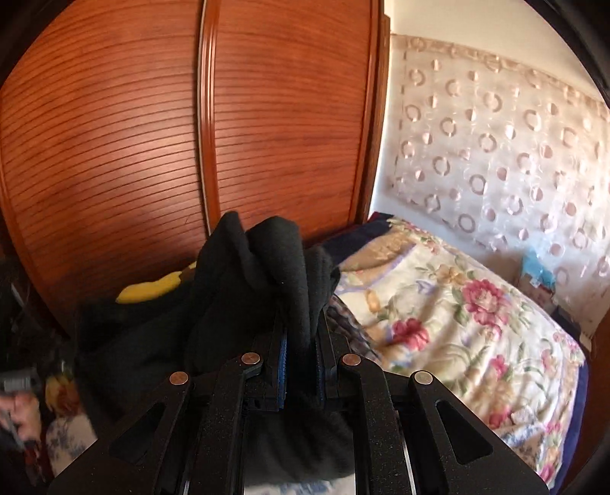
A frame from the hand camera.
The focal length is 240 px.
> what is distance of the surface at (x=244, y=94) to the camera
A. 93.1 cm
B. 54.2 cm
B
> Along the viewing direction, how far away is the surface at (x=340, y=285)?
A. 70.0 cm
B. 25.7 cm
C. 42.4 cm
D. 115.7 cm
A
> camera distance: the surface at (x=445, y=139) less than the surface at (x=444, y=311)?
A. Yes
B. No
B
